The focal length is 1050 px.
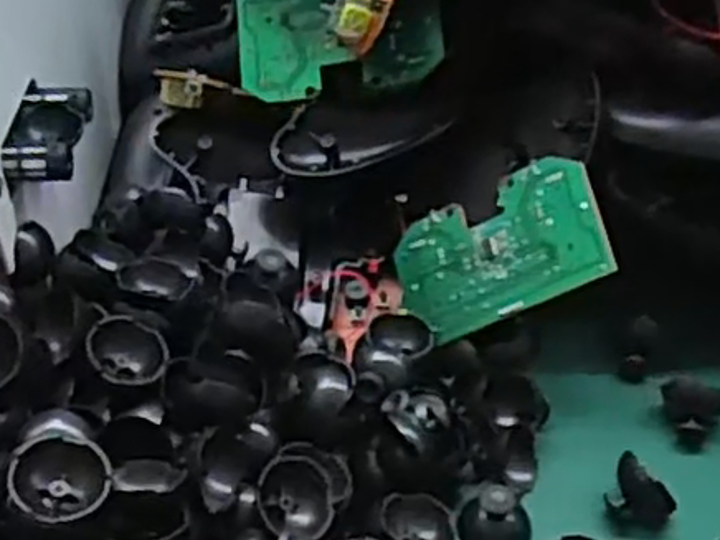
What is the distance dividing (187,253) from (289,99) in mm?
97

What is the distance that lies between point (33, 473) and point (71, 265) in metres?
0.117

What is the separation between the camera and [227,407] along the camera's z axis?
1.162 feet

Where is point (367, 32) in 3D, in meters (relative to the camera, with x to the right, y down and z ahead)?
(0.003, -0.095, 0.422)

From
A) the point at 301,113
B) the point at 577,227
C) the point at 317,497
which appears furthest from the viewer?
the point at 301,113

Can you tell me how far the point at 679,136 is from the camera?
42.9 cm

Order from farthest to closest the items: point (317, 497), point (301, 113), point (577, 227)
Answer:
point (301, 113)
point (577, 227)
point (317, 497)

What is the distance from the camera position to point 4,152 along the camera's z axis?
37.8 cm

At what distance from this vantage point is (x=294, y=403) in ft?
1.223

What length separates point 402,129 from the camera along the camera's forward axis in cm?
46.7

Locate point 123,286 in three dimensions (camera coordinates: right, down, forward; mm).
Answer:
(-86, 6, 378)

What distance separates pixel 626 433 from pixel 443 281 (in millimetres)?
96

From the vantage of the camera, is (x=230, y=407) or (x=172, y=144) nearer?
(x=230, y=407)

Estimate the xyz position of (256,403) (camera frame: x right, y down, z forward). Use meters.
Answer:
(-0.037, 0.047, 0.370)

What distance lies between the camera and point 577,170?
1.357ft

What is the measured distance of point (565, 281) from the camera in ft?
1.340

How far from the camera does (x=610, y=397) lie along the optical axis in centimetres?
44.2

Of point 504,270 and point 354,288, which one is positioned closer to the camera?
point 504,270

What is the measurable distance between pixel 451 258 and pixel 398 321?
34 mm

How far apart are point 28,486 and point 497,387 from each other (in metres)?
0.186

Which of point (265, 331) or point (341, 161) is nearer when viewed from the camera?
point (265, 331)

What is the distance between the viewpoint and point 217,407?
1.155ft

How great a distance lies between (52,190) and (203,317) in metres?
0.113
